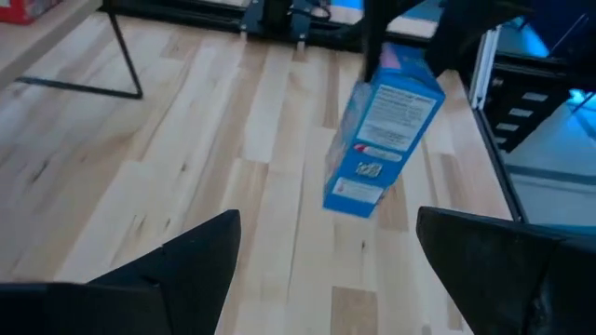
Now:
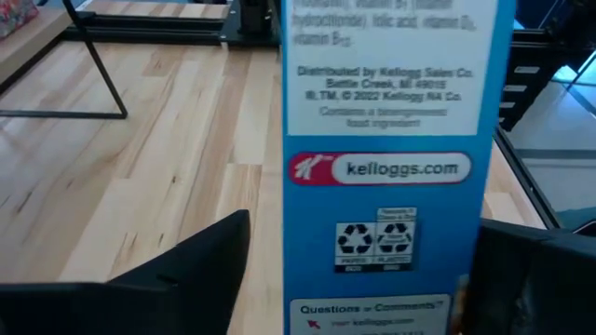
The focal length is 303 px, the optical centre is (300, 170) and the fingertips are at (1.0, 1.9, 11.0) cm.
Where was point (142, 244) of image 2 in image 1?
[149, 226]
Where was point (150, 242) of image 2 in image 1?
[157, 226]
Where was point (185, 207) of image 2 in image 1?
[192, 196]
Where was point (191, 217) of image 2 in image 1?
[196, 207]
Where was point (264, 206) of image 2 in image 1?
[266, 204]
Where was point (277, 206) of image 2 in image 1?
[279, 206]
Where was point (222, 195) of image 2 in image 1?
[228, 189]
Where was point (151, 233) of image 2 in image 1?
[159, 217]
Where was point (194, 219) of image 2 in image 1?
[199, 209]
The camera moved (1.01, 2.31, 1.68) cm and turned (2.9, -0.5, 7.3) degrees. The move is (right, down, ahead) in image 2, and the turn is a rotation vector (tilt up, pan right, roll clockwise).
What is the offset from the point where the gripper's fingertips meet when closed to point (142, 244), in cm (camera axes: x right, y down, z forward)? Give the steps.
In image 1: (149, 226)
Lens distortion: small
Corrected for the turn = (149, 226) rotated by (-2.9, 0.5, -7.3) degrees = (160, 261)
Disparity in x = 160 - 142 = 18 px
Pixels from centre = 160 - 300 = -140 px
Depth = (focal length * move right - pixels from centre * move ahead) / disparity = (303 * 1.01 - (-140) * 1.68) / 18 = (306.03 - (-235.2)) / 18 = 541.23 / 18 = 30.1 cm
Right of the camera ≈ -16.0 cm
Down from the camera ≈ 7.4 cm
Offset = (right, down, depth) - fingertips = (-16.0, 7.4, 30.1) - (1.0, 1.9, 11.0) = (-17.0, 5.5, 19.1) cm
Between the fingers? no
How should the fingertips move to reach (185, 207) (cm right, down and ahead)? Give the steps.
In image 1: (192, 196)
Lens distortion: small
Corrected for the turn = (192, 196) rotated by (-2.9, 0.5, -7.3) degrees = (199, 225)
Disparity in y = 225 - 207 = 18 px
Pixels from centre = 225 - 170 = 55 px
Depth = (focal length * move down - pixels from centre * move ahead) / disparity = (303 * 2.31 - 55 * 1.68) / 18 = (699.93 - 92.4) / 18 = 607.53 / 18 = 33.8 cm
Right of the camera = (x - centre x) * depth / focal length = (185 - 300) * 33.8 / 303 = -12.8 cm
Down from the camera = (y - centre y) * depth / focal length = (207 - 170) * 33.8 / 303 = 4.1 cm
Offset = (right, down, depth) - fingertips = (-12.8, 4.1, 33.8) - (1.0, 1.9, 11.0) = (-13.8, 2.2, 22.8) cm
Between the fingers? no
